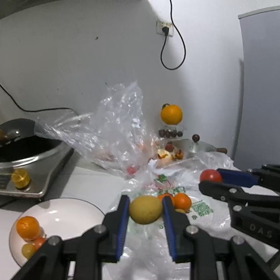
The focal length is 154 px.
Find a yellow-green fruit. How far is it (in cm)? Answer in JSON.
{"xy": [145, 209], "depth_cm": 10.5}
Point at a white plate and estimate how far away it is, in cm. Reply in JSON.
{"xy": [65, 215], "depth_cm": 25.4}
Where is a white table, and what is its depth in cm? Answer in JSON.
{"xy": [95, 178], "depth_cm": 42.7}
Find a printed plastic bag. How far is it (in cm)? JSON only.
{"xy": [200, 208], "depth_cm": 31.7}
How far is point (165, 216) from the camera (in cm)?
9.7
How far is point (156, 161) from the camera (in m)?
0.38
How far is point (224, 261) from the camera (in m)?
0.06
